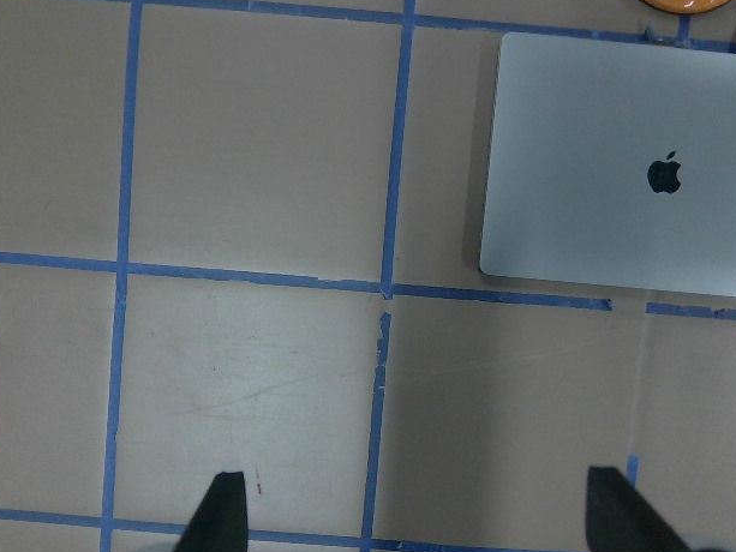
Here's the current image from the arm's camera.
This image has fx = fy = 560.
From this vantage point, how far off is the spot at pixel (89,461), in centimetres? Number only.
51.3
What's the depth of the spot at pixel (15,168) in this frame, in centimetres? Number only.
49.9
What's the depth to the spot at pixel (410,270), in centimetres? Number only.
50.4
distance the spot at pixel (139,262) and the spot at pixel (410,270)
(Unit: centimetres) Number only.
24.4
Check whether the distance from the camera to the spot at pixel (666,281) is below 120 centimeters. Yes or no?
yes
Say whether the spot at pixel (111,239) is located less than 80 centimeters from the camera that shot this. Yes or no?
yes
